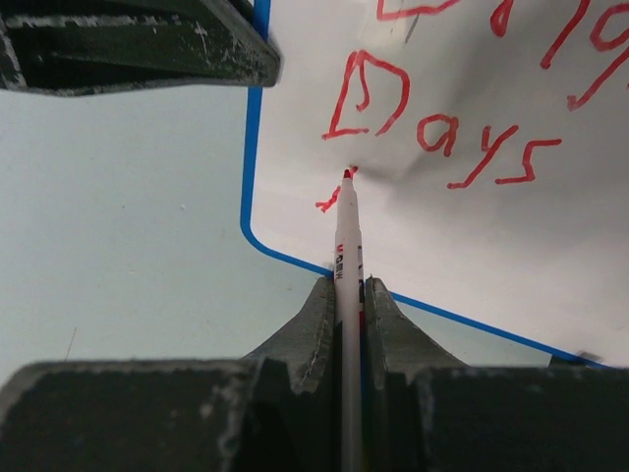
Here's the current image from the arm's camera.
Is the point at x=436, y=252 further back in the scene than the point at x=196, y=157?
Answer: no
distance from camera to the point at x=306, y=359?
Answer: approximately 7.8 centimeters
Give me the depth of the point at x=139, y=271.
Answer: approximately 26.1 centimeters
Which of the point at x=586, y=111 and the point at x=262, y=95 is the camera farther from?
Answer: the point at x=262, y=95
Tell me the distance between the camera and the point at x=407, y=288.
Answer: approximately 22.7 centimeters
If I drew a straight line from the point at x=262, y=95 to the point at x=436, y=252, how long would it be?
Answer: approximately 10.7 centimeters
